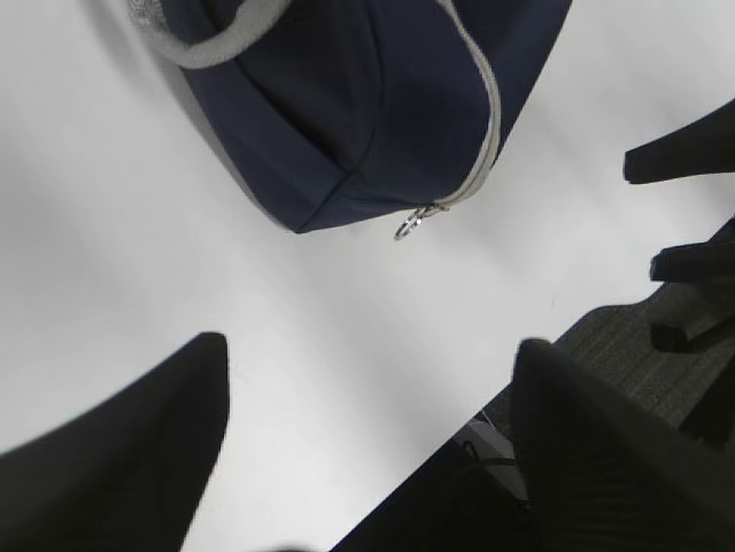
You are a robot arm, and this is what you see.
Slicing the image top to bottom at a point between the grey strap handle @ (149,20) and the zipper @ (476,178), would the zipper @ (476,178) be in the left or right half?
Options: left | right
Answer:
right
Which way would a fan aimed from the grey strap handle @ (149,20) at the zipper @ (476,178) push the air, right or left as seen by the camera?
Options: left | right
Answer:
right
